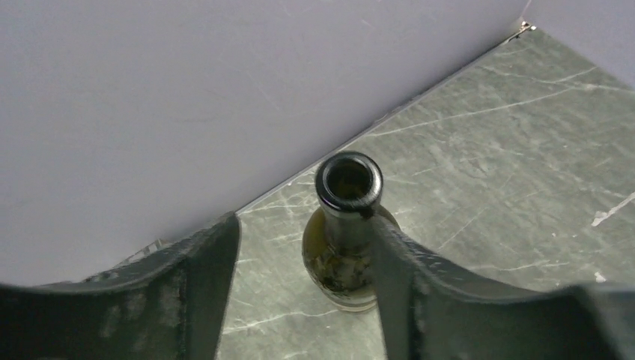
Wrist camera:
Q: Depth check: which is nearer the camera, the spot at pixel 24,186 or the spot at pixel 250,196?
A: the spot at pixel 24,186
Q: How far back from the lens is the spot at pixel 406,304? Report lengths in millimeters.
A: 88 mm
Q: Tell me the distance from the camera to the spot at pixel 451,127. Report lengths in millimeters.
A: 481 mm
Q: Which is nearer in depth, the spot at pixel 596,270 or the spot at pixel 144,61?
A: the spot at pixel 144,61
